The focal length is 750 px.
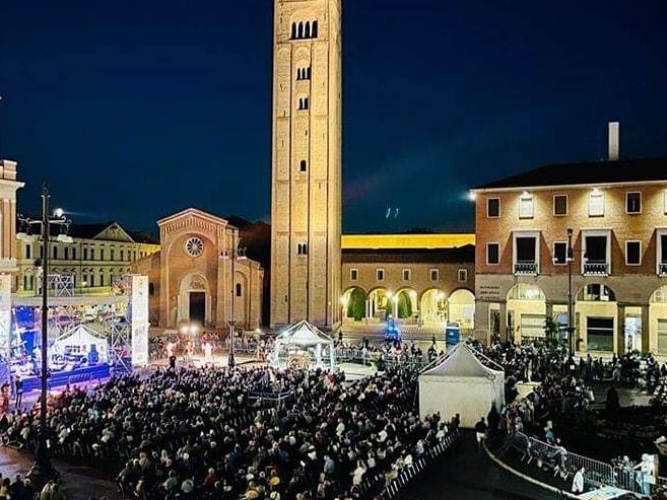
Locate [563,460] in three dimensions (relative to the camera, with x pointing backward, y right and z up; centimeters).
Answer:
(-1866, 568, -522)

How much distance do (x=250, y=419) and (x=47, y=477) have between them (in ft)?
22.7

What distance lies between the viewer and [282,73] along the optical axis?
57.2 meters

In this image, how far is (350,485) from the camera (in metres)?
16.6

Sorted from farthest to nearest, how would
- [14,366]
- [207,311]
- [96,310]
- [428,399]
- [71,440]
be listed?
[207,311] → [96,310] → [14,366] → [428,399] → [71,440]

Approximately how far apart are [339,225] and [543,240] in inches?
733

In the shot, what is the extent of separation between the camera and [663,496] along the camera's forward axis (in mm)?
14580

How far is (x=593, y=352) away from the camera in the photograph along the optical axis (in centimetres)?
4397

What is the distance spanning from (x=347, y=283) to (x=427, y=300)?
7111mm

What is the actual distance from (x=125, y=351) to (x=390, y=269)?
3016 centimetres

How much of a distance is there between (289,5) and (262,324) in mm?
24757

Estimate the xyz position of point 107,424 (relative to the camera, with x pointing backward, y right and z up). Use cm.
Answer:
(-2104, -649, -501)

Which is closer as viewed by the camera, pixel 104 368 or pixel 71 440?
pixel 71 440

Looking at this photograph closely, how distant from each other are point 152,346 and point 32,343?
929 cm

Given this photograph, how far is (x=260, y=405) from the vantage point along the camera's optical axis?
24.1 m

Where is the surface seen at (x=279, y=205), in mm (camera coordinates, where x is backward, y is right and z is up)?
(-56994, -4112, 3389)

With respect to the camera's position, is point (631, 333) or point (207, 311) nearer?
point (631, 333)

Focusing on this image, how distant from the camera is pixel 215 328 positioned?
56.8 meters

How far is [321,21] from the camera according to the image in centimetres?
5680

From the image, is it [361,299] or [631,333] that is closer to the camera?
[631,333]

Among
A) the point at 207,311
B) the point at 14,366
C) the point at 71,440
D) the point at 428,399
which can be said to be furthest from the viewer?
the point at 207,311

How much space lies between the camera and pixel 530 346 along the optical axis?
41.3 meters

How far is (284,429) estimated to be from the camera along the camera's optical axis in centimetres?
2030
